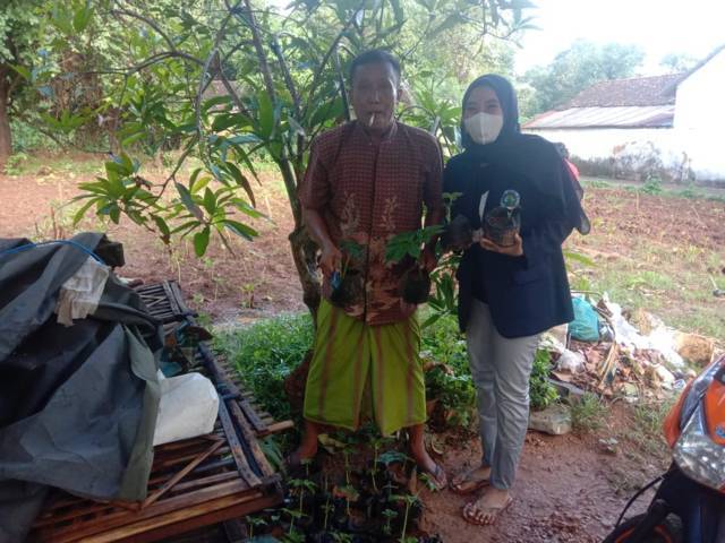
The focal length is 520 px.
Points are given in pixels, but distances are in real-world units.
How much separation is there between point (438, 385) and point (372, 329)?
0.81 meters

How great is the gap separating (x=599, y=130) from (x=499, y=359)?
16.3 m

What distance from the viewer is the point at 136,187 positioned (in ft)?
6.44

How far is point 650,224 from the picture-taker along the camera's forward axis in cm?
793

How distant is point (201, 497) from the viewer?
1469 mm

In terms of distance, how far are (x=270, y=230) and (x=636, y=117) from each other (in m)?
14.1

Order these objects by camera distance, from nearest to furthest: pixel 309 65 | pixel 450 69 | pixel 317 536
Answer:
pixel 317 536 < pixel 309 65 < pixel 450 69

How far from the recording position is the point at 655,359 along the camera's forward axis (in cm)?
339

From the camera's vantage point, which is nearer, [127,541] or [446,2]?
[127,541]

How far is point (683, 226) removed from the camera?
7703mm

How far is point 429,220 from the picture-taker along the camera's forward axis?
198 cm

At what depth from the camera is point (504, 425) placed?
197 centimetres

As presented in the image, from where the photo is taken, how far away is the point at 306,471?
7.16 feet

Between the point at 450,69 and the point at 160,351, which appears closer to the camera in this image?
the point at 160,351

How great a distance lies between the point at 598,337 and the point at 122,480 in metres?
3.08

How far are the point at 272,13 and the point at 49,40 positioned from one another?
133 centimetres

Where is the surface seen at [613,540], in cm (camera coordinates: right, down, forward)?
(77, 83, 161)

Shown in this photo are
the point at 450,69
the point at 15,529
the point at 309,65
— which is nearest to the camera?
the point at 15,529

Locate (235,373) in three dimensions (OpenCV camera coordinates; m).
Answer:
(-0.57, 0.46, 2.36)

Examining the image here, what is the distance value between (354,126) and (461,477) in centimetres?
153

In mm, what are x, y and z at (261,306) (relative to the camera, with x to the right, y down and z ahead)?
(-870, 297, 4492)

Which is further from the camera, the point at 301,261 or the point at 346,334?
the point at 301,261

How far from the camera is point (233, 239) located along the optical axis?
635 cm
